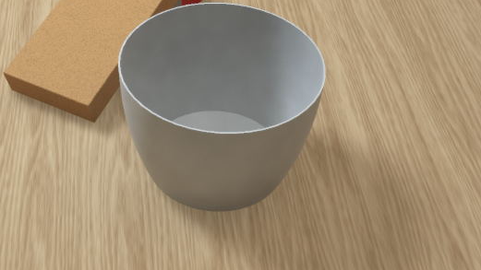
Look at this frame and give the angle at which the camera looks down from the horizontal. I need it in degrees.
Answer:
43
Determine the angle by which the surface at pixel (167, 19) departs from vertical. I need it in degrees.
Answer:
1
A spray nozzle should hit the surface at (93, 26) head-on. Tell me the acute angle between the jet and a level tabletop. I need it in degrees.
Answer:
76
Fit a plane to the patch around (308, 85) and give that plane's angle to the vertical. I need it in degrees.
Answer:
6
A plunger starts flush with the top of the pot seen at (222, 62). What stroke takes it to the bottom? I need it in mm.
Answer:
84
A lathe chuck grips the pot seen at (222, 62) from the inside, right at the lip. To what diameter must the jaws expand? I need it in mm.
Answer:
127
